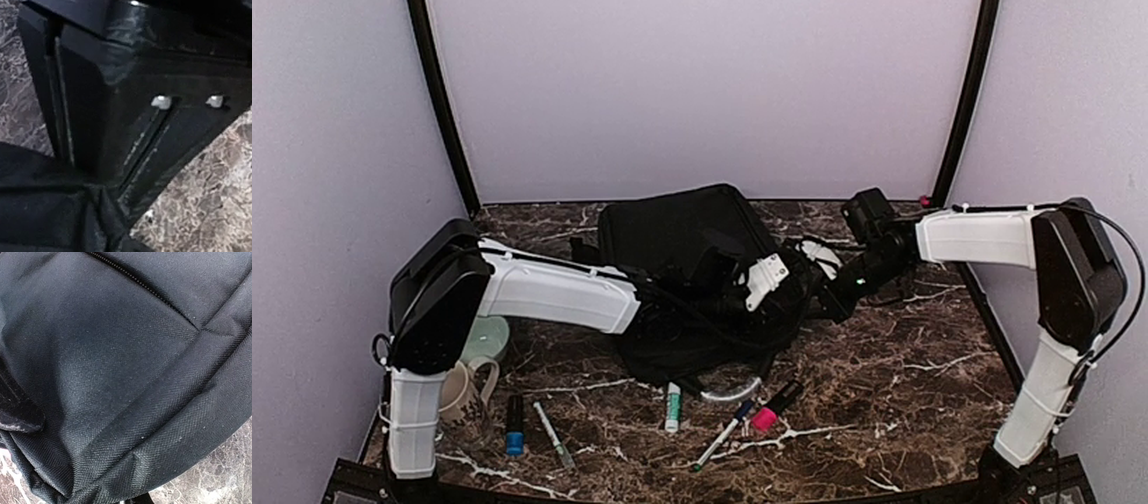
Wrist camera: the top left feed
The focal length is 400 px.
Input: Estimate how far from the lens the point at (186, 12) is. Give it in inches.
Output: ~3.2 in
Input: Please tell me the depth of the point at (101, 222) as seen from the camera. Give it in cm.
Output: ~10.8 cm
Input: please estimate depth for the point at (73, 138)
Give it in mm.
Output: ~107 mm
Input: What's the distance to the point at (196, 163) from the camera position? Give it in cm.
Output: ~22.6 cm
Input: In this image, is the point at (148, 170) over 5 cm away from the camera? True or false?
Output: true
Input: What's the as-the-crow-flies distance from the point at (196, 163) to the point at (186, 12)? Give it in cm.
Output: ~15.4 cm
